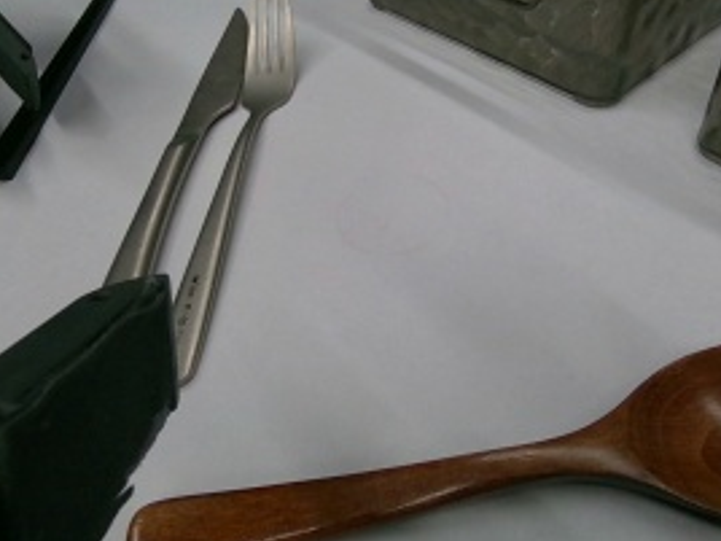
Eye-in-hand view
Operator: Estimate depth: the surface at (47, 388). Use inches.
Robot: 2.4 inches or so.
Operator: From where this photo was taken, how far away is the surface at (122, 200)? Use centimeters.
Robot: The surface at (122, 200) sits about 23.0 centimeters away.
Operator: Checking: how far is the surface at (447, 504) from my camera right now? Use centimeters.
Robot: Depth: 13.9 centimeters.
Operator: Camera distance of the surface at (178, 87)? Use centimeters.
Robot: The depth is 27.6 centimeters.
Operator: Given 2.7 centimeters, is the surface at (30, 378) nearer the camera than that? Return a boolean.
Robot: False
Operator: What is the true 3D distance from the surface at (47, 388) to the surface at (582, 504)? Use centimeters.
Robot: They're about 11.8 centimeters apart.
